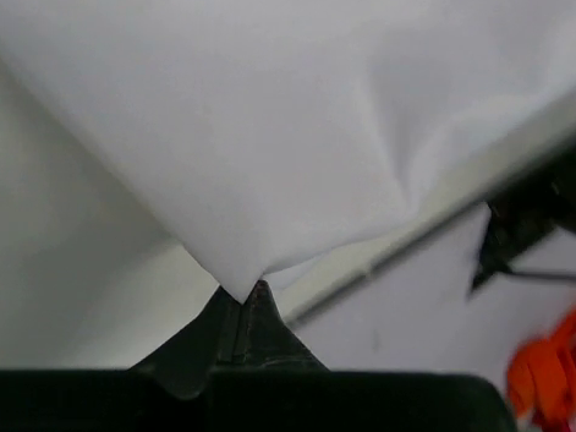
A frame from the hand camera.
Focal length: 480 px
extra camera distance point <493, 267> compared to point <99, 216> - 261 mm.
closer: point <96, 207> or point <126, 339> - Point <96, 207>.
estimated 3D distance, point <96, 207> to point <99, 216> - 5 mm.
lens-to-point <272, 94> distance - 177 mm.
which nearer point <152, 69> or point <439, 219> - Point <152, 69>.
